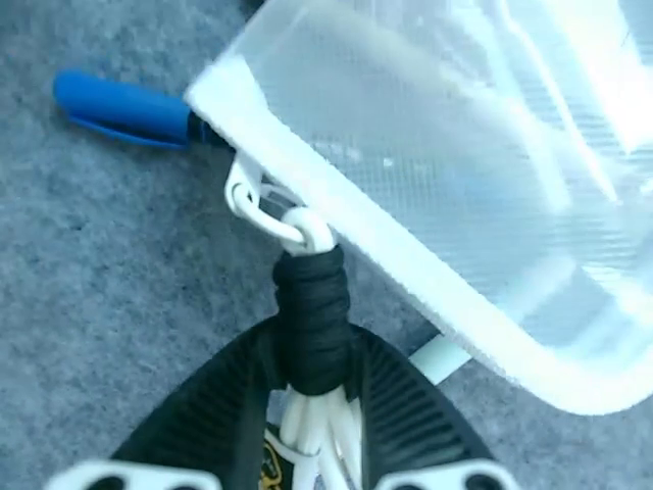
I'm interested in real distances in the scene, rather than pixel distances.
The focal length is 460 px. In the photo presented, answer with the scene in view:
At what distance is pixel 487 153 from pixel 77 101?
12.4cm

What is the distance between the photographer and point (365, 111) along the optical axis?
14.3 cm

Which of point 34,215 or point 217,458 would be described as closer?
point 217,458

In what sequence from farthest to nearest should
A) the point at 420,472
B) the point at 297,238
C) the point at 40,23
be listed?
the point at 40,23 → the point at 297,238 → the point at 420,472

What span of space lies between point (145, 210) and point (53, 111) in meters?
0.040

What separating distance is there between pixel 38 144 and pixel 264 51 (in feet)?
0.251

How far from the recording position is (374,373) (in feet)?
0.340

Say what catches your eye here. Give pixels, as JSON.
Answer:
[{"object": "black zip pull cord", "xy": [309, 305]}]

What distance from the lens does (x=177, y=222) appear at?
14.9 centimetres

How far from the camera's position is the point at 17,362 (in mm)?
154

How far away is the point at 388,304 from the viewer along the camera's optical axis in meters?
0.153

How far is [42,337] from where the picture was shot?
0.153m

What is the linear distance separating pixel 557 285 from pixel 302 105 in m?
0.101

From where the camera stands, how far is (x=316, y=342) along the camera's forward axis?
0.110 meters

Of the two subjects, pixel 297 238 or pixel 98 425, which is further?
pixel 98 425

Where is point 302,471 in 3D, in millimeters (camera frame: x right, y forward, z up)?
(-9, 114, -56)

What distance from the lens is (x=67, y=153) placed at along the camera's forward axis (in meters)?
0.144

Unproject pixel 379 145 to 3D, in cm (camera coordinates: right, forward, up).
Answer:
(1.3, 14.5, 3.2)
